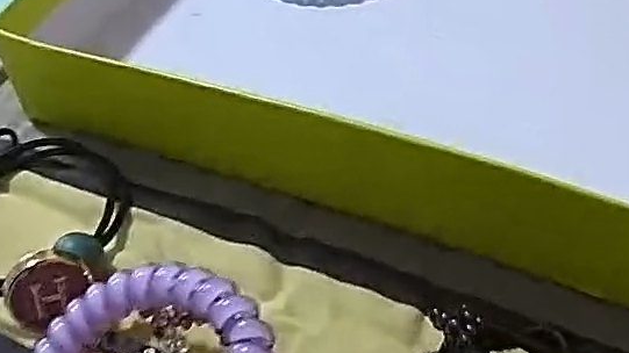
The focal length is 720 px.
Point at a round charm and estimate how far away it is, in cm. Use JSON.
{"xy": [49, 278], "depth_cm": 15.2}
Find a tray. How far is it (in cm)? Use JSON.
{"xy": [572, 105], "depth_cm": 16.4}
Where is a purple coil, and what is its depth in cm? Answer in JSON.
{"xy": [140, 288], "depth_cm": 13.9}
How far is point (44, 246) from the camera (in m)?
0.176
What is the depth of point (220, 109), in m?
0.151
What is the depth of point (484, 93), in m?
0.173
